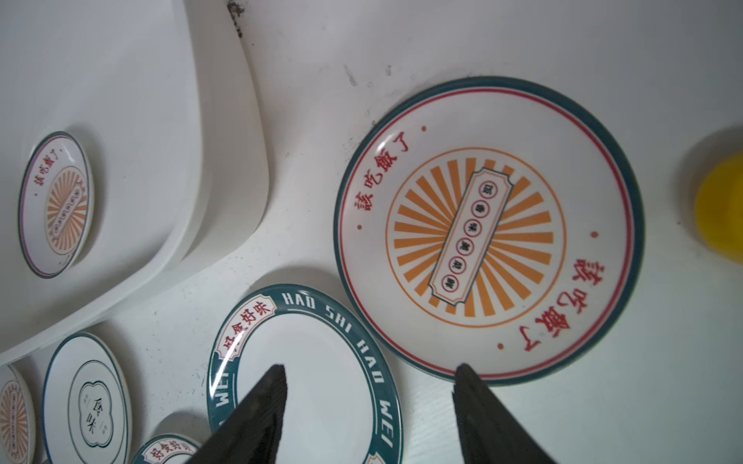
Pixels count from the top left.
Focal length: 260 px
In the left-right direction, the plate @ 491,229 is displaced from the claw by 83 mm to the right.
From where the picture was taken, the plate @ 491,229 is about 175 mm away.
